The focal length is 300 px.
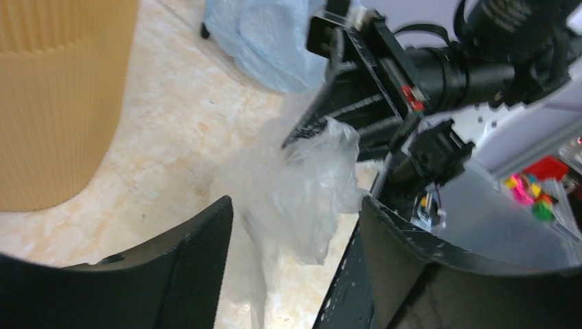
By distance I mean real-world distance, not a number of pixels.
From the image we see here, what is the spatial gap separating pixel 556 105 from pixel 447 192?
0.325 meters

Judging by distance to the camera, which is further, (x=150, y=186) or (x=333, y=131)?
(x=150, y=186)

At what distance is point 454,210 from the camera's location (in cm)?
60.6

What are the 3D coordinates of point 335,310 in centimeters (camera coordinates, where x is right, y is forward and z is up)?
(5.0, 36.6, -18.2)

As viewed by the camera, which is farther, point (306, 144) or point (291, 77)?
point (291, 77)

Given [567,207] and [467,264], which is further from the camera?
[567,207]

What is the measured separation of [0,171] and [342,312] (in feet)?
1.201

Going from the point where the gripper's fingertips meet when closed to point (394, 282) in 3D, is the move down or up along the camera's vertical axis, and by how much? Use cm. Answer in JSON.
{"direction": "down", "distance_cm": 1.8}

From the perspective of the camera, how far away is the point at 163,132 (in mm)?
408

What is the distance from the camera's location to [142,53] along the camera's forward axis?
0.476 meters

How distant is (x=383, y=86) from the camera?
0.210 meters

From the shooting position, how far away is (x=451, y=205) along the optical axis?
612 mm

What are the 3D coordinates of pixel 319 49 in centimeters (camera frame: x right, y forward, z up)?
(2.4, 29.8, 11.6)

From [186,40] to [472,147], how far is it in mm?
522

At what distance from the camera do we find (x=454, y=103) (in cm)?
24.3

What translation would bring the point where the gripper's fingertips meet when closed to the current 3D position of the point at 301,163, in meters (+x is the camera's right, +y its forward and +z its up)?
(0.004, 0.035, 0.020)

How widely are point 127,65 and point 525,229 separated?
850mm

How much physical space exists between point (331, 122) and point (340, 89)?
3.5 cm

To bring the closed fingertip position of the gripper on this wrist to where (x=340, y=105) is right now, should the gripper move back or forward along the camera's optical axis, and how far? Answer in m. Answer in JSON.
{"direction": "forward", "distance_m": 0.065}

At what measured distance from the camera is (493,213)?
0.666m

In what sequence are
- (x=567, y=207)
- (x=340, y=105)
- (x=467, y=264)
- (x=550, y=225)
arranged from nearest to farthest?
(x=467, y=264) → (x=340, y=105) → (x=550, y=225) → (x=567, y=207)

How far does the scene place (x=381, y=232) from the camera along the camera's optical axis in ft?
0.354

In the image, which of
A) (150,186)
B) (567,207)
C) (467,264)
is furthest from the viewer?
(567,207)

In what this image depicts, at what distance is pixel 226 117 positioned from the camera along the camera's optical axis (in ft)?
1.571

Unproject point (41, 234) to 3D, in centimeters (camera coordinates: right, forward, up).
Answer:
(-24.3, 27.9, -6.7)

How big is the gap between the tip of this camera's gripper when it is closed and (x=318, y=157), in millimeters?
44
